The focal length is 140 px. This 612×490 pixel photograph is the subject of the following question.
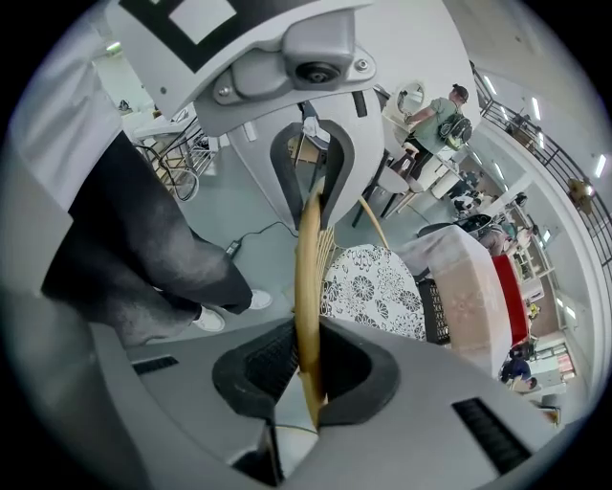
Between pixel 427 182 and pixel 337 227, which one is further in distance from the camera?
pixel 427 182

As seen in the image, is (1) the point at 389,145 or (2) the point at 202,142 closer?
(1) the point at 389,145

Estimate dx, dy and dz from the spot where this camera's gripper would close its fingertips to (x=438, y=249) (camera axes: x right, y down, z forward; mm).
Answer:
(594, -33, 416)

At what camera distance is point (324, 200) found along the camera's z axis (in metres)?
0.118

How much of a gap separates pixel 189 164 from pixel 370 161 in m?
1.607

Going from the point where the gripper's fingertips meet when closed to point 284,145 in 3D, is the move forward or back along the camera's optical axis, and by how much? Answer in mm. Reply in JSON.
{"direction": "back", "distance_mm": 20}

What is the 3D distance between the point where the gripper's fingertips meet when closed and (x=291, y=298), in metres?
0.745

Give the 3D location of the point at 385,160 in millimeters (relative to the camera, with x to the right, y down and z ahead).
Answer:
(506, -556, 801)

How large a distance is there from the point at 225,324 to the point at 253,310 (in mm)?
171

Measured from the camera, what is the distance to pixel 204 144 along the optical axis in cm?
130.6

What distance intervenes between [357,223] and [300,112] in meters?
1.231

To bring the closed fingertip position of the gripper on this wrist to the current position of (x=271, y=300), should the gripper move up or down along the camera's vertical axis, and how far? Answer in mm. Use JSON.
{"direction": "down", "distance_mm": 251}

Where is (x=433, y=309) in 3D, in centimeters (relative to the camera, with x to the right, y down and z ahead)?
(68.6, 35.6, 60.4)

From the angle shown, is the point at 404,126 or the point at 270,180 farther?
the point at 404,126

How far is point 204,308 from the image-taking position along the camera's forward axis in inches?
23.09

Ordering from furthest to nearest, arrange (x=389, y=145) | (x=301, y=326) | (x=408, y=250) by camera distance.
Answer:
(x=389, y=145), (x=408, y=250), (x=301, y=326)

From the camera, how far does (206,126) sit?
59 mm

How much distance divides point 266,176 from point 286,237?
890 millimetres

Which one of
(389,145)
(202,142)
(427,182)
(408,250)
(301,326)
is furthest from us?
(427,182)

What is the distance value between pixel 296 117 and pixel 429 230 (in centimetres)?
191.8

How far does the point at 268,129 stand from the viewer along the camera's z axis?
0.067m

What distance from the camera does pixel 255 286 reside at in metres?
0.774

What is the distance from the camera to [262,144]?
7.4 cm

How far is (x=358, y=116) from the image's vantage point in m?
0.062

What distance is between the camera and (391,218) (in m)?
1.508

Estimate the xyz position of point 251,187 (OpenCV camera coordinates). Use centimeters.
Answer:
(-47.4, -48.2, 110.9)

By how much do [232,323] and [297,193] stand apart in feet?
2.615
